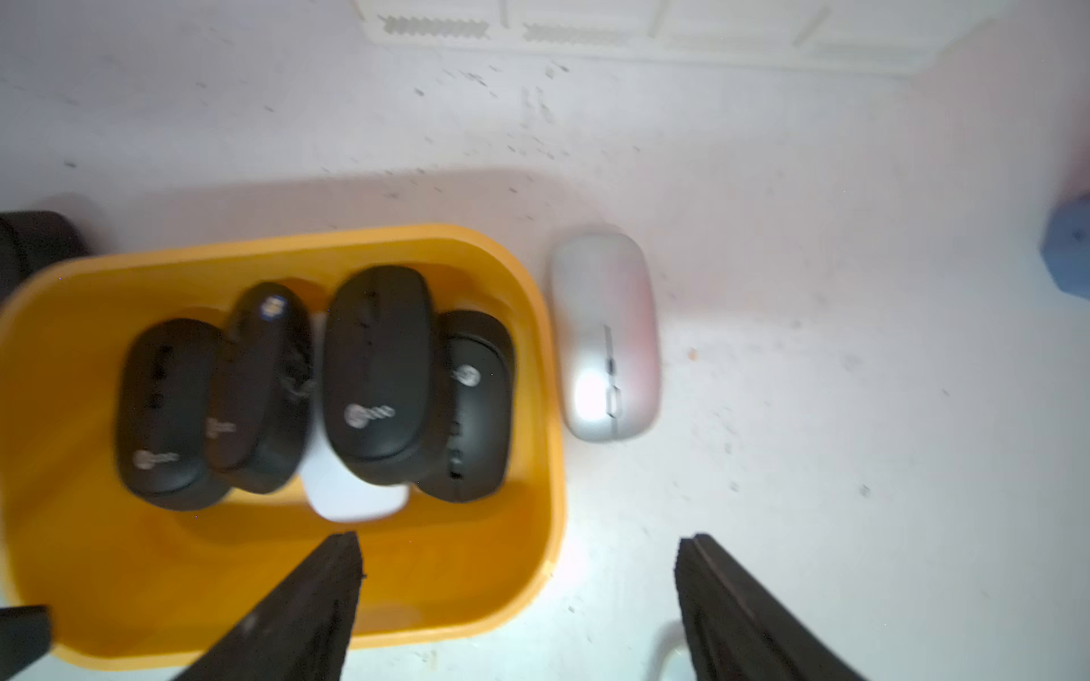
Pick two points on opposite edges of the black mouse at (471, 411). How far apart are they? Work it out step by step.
Actual size: about 9.7 cm
Edges: (458, 502), (485, 314)
Apparent size = sqrt((485 - 458)^2 + (502 - 314)^2) = 190 px
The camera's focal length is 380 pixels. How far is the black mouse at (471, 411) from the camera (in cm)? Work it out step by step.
Distance = focal length * actual size / apparent size = 380 * 9.7 / 190 = 19.4 cm
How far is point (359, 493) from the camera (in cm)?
20.9
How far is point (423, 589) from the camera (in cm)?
18.8
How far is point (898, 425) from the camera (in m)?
0.231
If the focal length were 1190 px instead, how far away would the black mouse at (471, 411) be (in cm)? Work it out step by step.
Distance = focal length * actual size / apparent size = 1190 * 9.7 / 190 = 60.8 cm
